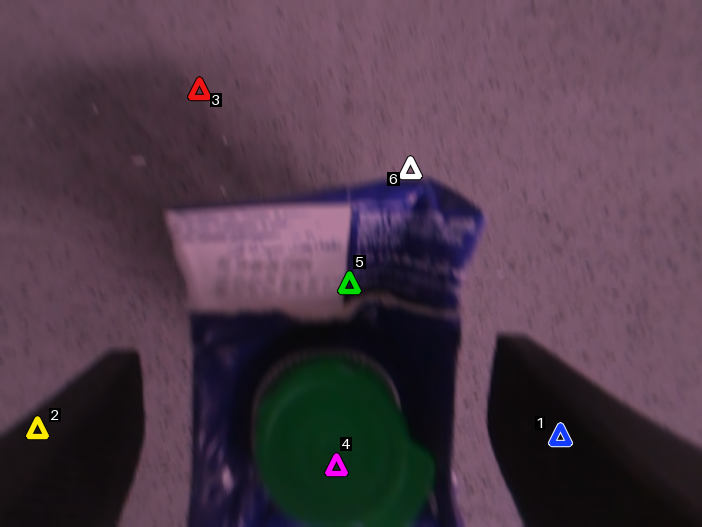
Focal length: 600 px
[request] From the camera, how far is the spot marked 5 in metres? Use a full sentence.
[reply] Looking through the camera, the spot marked 5 is about 0.129m away.
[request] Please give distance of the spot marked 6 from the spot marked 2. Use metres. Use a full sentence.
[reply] The spot marked 6 and the spot marked 2 sit about 0.270m from each other.
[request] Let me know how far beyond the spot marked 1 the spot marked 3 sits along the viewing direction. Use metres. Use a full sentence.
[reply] The distance from the camera to the spot marked 3 minus the distance to the spot marked 1 comes out to 0.254m.
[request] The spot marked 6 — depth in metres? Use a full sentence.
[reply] Looking through the camera, the spot marked 6 is about 0.331m away.
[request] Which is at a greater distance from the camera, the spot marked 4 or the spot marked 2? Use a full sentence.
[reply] In this photo, of the spot marked 4 and the spot marked 2, the more distant one is the spot marked 4.
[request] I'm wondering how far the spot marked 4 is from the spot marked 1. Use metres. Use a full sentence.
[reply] The spot marked 1 and the spot marked 4 are 0.049m apart.
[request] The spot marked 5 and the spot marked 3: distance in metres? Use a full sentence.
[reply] Going straight from the spot marked 5 to the spot marked 3 covers 0.252m.
